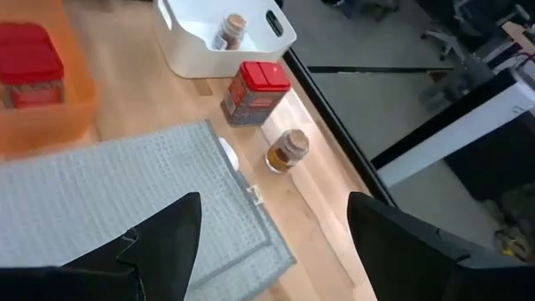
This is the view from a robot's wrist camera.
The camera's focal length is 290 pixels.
Operator: Fingertips to the orange tray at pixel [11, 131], what's the distance, in cm?
Robot: 26.6
